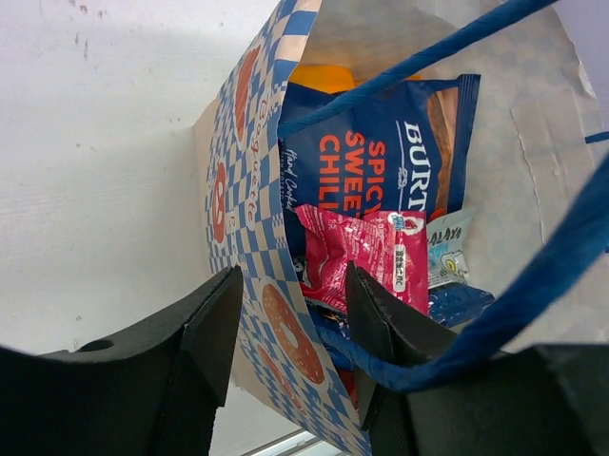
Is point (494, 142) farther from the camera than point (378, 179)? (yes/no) Yes.
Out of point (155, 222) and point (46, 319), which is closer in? Point (46, 319).
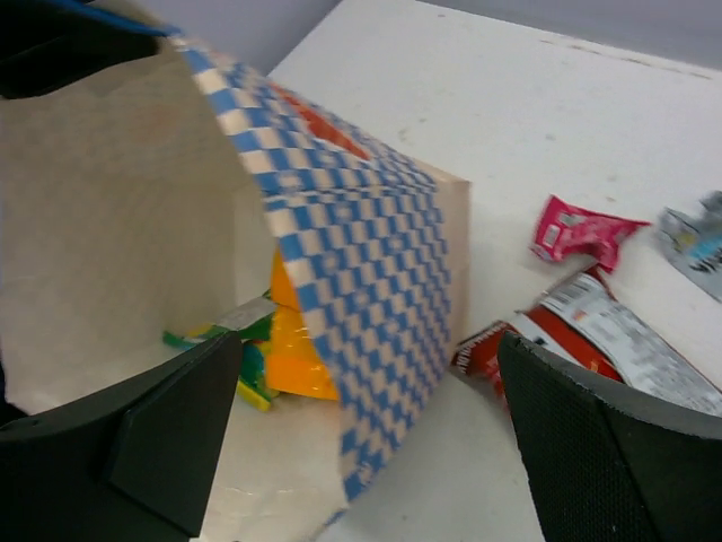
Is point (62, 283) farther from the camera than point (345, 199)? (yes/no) Yes.
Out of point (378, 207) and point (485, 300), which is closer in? Point (378, 207).
